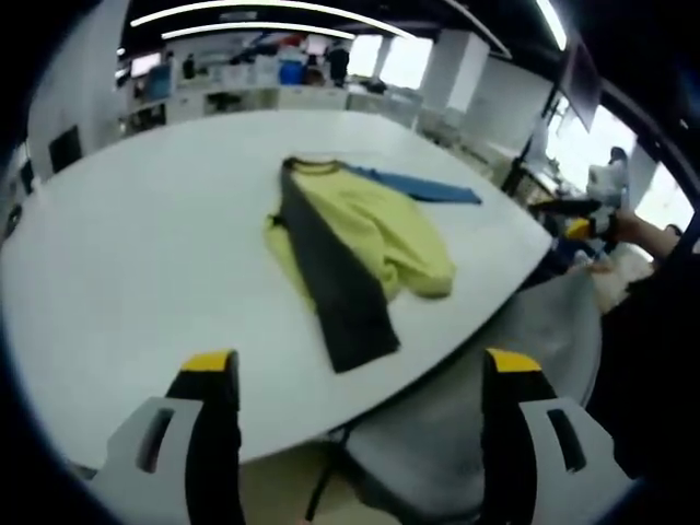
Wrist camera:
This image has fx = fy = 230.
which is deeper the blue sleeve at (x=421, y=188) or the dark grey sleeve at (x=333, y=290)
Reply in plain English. Of the pair the blue sleeve at (x=421, y=188) and the dark grey sleeve at (x=333, y=290), the one farther out is the blue sleeve.
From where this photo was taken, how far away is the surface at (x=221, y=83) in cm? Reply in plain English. The scene depth at the surface at (x=221, y=83) is 145.1 cm.
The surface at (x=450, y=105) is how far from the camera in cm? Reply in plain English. Relative to the camera, the surface at (x=450, y=105) sits at a depth of 333.5 cm.
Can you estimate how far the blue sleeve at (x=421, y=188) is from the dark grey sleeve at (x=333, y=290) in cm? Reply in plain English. A straight line from the dark grey sleeve at (x=333, y=290) to the blue sleeve at (x=421, y=188) would be 42.0 cm long.
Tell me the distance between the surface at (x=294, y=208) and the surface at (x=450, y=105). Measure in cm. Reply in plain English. As the crow flies, the surface at (x=294, y=208) to the surface at (x=450, y=105) is 434.4 cm.
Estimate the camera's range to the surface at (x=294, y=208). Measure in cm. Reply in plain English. The surface at (x=294, y=208) is at a depth of 38.5 cm.
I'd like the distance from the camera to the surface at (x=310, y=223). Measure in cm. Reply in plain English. The image puts the surface at (x=310, y=223) at a depth of 36.8 cm.
